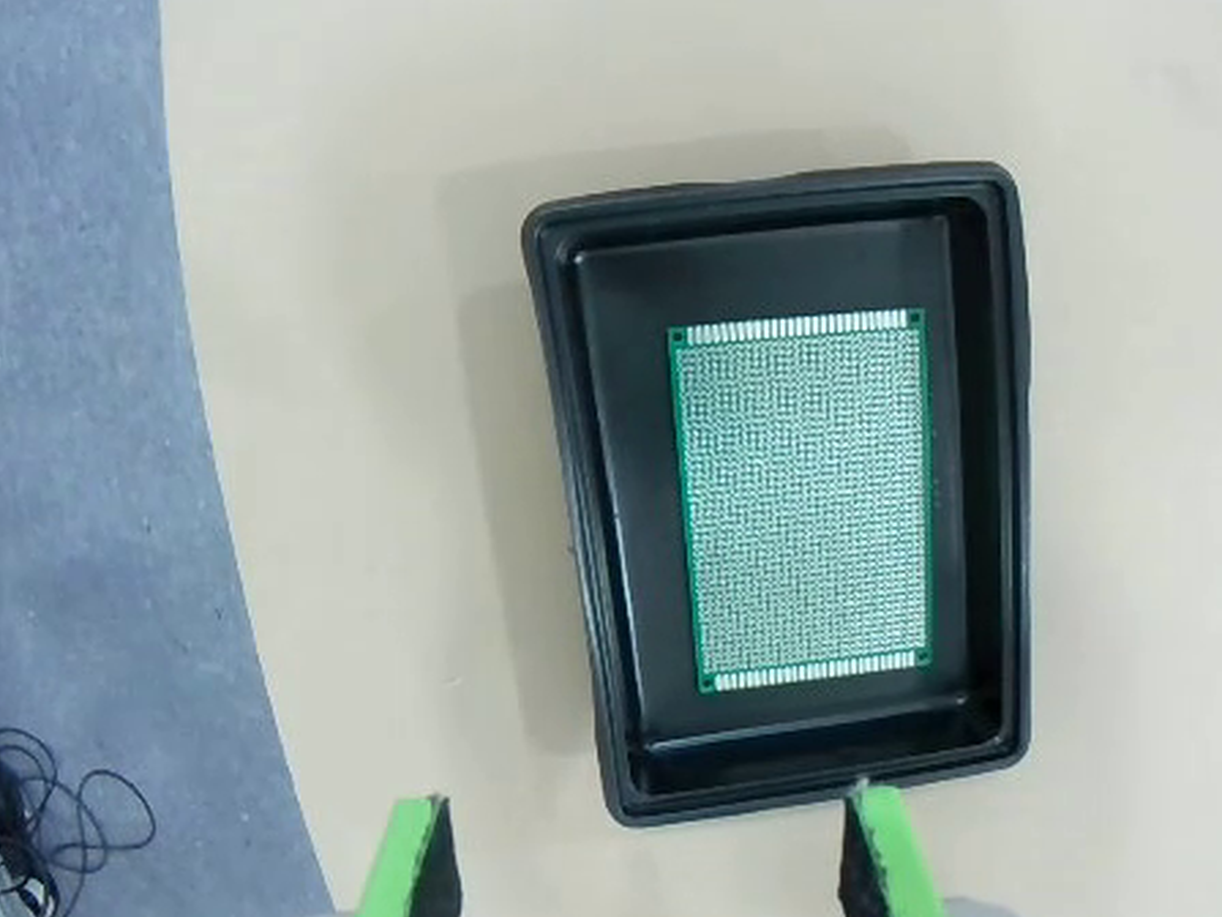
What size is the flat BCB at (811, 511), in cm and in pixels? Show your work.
Real span ≈ 11.8 cm
Endpoints: (795, 319), (825, 678)
Span in the image = sqrt((825 - 795)^2 + (678 - 319)^2) = 360 px
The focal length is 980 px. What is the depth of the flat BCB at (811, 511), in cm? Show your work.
Distance from the camera = focal length * real span / span in the image = 980 * 11.8 / 360 = 32.1 cm
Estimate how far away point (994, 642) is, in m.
0.298
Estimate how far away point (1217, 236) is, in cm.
28.5
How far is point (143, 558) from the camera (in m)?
1.183
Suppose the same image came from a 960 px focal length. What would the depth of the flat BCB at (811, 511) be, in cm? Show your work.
Distance from the camera = focal length * real span / span in the image = 960 * 11.8 / 360 = 31.5 cm
